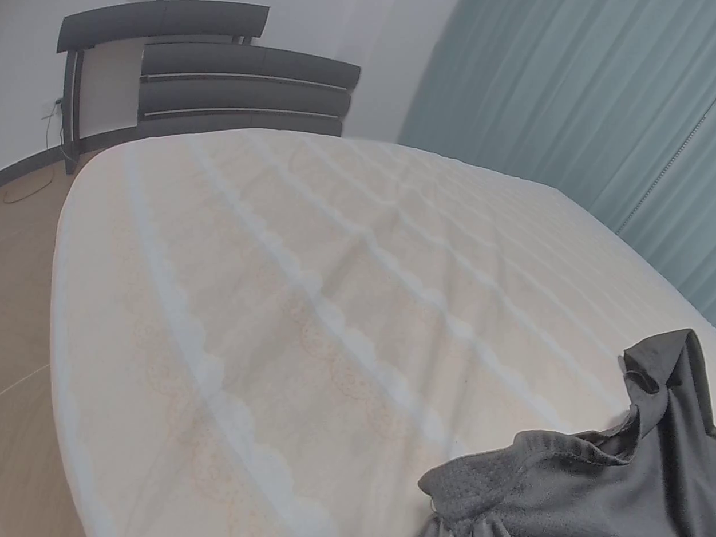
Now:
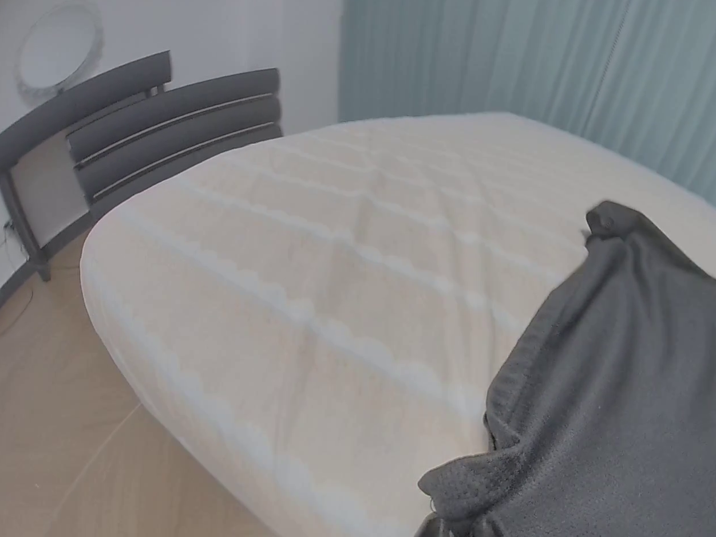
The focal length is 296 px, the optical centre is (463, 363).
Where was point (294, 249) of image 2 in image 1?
[247, 278]
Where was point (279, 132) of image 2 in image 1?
[338, 129]
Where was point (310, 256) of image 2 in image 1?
[259, 295]
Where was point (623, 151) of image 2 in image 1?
[652, 259]
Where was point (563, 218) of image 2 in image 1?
[577, 329]
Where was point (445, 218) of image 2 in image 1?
[443, 295]
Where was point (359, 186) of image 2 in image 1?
[364, 220]
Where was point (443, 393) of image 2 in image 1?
out of view
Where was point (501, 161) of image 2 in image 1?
[532, 239]
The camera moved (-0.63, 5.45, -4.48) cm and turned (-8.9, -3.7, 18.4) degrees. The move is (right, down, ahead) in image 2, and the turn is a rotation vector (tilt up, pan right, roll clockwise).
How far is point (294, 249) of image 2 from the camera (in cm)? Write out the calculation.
Match in image 1: (247, 278)
Lens distortion: too large to triangulate
Estimated depth ≈ 20.0 cm
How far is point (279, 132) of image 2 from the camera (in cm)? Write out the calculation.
Match in image 1: (338, 129)
Lens distortion: too large to triangulate
Estimated depth ≈ 137.1 cm
